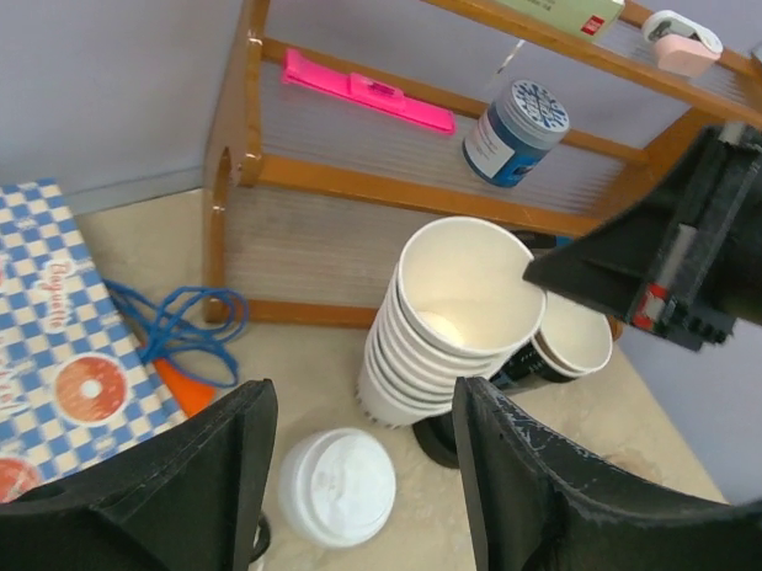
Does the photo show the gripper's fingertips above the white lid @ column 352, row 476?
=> yes
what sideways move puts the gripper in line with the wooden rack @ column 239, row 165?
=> left by 9.7 cm
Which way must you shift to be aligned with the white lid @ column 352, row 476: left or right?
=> left
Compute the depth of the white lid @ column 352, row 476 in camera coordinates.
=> about 41.1 cm
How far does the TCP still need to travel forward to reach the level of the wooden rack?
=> about 22.6 cm
